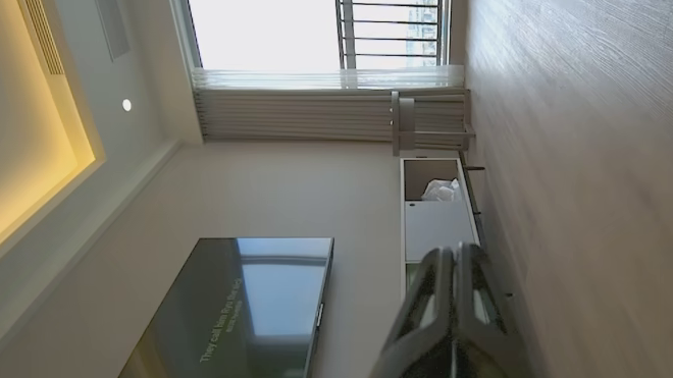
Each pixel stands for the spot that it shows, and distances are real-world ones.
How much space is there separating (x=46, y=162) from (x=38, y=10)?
2.588 feet

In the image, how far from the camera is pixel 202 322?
7.585 feet

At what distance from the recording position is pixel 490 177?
2577mm

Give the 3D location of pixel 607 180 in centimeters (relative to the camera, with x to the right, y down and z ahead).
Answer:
(63.7, -1.8, 109.9)

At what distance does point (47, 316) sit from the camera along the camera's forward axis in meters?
2.610

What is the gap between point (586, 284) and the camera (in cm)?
125.7

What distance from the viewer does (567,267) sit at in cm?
140.9

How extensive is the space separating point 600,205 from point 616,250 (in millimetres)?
129

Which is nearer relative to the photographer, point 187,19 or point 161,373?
point 161,373

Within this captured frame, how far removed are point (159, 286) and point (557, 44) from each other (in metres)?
2.125

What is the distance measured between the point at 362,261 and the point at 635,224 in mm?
1693

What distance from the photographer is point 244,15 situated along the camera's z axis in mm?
3680

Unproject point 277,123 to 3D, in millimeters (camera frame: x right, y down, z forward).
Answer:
(-388, -454, 3680)

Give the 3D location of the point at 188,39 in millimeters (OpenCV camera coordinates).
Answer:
(-987, -1028, 3728)

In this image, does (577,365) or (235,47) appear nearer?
(577,365)

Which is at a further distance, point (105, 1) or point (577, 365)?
point (105, 1)

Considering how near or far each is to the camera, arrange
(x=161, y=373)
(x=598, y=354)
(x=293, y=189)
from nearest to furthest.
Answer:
(x=598, y=354) < (x=161, y=373) < (x=293, y=189)

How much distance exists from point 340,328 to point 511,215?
2.923ft

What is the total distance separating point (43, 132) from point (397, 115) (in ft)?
6.298

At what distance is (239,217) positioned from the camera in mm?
3052

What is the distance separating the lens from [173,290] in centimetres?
250.4

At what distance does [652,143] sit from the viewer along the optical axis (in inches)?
34.47

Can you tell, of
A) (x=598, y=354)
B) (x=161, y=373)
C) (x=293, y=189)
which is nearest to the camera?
(x=598, y=354)
